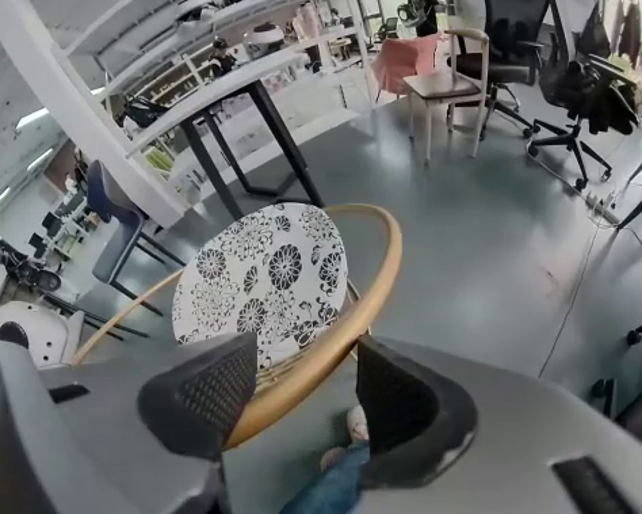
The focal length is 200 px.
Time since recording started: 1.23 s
Length of the straight line joining the cushion at (266,271) and point (193,155)? Roughly is fine. Reply in plain English.
They're about 1630 mm apart.
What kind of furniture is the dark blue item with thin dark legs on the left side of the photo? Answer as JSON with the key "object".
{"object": "chair"}
Looking at this photo, would you say the cushion at (266,271) is nearer to the camera than point (362,197)? Return a boolean.
True
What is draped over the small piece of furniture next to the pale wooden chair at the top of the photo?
A pink cloth
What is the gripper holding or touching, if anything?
A curved tan wooden rim
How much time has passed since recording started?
1.23 s have passed since recording started.
